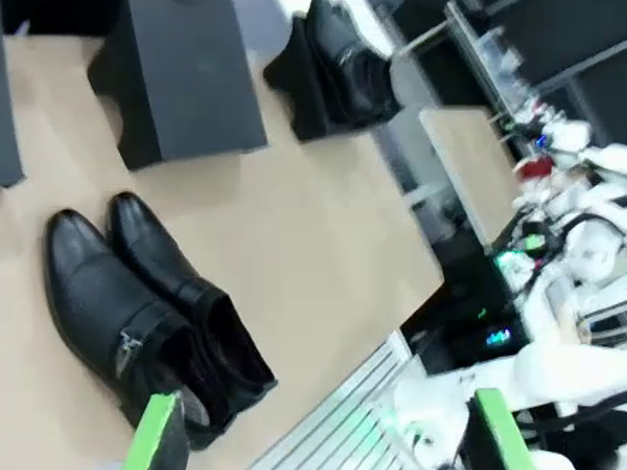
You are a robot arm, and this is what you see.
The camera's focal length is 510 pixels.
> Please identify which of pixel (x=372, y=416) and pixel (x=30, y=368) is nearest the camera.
Pixel (x=30, y=368)
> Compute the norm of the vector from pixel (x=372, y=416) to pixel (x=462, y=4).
409 cm
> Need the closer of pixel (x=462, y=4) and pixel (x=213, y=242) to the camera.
Pixel (x=213, y=242)
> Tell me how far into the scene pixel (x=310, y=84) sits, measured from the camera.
89 cm
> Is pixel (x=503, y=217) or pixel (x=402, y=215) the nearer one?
Pixel (x=402, y=215)
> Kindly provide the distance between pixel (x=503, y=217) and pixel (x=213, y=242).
177 cm
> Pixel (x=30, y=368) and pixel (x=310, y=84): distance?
66 cm
